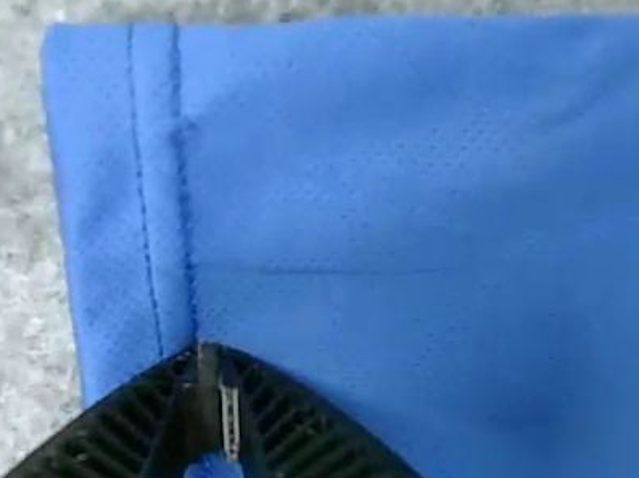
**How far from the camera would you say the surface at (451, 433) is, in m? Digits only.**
0.129

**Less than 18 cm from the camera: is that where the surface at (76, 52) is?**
yes

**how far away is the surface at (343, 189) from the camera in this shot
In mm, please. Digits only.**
116

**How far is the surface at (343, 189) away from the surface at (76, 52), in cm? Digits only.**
4.5

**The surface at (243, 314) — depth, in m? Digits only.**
0.119

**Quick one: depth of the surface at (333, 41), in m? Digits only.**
0.108

